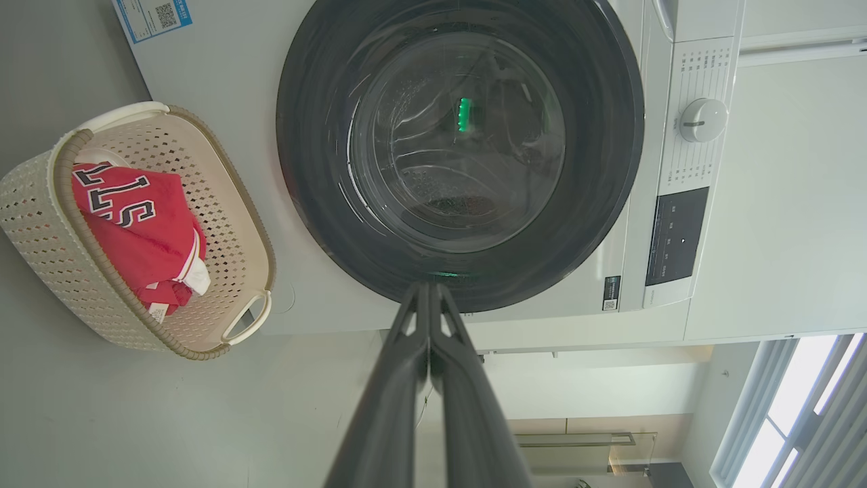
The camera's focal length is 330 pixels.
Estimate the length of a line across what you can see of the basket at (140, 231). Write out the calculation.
Physical span ≈ 24.3 cm
Edges: (75, 130), (220, 355)
Span in the image = sqrt((220 - 75)^2 + (355 - 130)^2) = 268 px
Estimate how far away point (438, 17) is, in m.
0.387
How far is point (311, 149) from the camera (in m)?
0.438
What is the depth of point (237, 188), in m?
0.444
